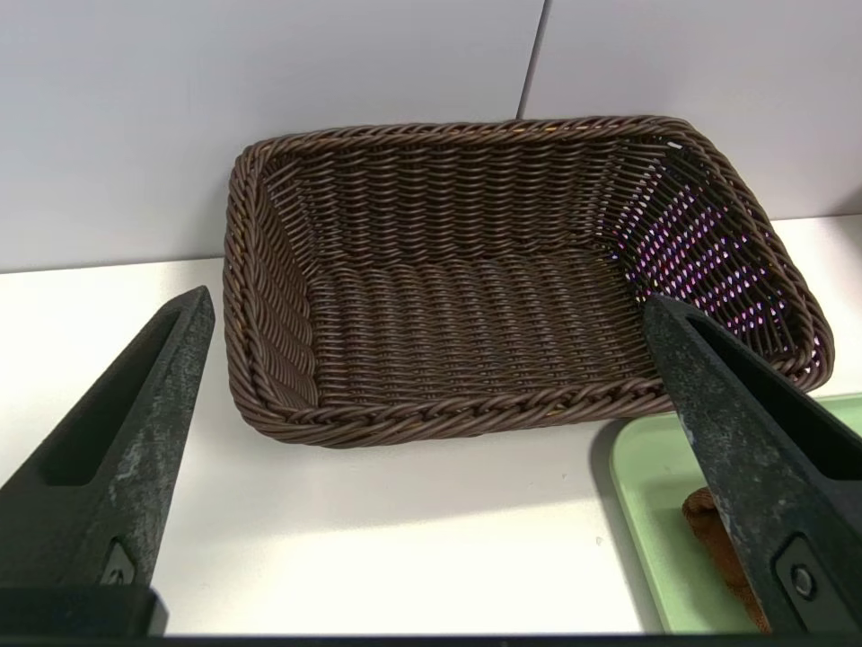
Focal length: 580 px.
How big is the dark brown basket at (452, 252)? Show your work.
Physical size ≈ 29.7 cm
Edge pixels: (225, 300), (781, 243)
Apparent size = sqrt((781 - 225)^2 + (300 - 243)^2) = 559 px
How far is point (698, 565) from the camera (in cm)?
31.0
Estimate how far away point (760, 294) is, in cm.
31.3
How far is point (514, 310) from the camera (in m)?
0.40
